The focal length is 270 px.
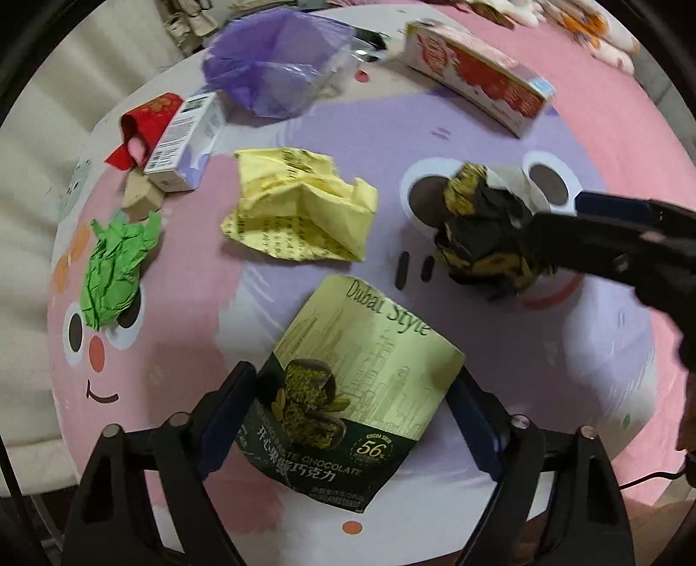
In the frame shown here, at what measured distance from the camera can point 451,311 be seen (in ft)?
0.46

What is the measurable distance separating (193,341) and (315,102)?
204 millimetres

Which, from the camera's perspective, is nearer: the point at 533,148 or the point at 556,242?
the point at 556,242

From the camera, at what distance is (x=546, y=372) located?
12.6 centimetres

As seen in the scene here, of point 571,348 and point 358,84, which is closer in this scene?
point 571,348

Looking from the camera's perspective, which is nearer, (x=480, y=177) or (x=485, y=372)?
(x=480, y=177)

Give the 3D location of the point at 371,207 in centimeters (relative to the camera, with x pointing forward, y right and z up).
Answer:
(11.9, 1.1, 3.9)

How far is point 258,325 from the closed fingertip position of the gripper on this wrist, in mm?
57

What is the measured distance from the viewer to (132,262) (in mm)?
140

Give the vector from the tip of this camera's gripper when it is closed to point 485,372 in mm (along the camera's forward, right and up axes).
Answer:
(1, 77, -9)

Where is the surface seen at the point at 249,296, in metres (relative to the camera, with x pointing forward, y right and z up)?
(0.152, -0.058, -0.002)

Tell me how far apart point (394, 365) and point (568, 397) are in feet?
0.45

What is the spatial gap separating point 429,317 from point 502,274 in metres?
0.05

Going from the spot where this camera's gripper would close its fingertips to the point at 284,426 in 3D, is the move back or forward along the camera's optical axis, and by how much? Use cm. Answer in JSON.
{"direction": "back", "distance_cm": 3.8}

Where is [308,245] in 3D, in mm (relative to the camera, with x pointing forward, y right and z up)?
(145, -22, 26)

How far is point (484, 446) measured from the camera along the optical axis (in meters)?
0.07

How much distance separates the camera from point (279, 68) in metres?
0.14

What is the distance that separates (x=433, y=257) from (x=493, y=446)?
0.351 ft

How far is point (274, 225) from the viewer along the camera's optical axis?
143 millimetres

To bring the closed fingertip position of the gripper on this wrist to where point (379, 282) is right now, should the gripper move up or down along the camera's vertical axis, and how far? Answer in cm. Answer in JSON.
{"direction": "up", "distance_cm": 4.1}

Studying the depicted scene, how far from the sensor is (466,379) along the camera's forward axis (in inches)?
3.72

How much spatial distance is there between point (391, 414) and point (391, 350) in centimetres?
2.4

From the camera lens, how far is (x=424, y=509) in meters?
0.12

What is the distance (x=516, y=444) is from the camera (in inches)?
2.37

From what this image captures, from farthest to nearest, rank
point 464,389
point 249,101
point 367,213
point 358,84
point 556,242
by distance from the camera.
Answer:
point 358,84, point 249,101, point 367,213, point 464,389, point 556,242

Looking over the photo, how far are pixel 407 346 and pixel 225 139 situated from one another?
0.21m

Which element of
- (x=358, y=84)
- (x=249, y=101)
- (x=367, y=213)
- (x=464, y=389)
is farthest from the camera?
(x=358, y=84)
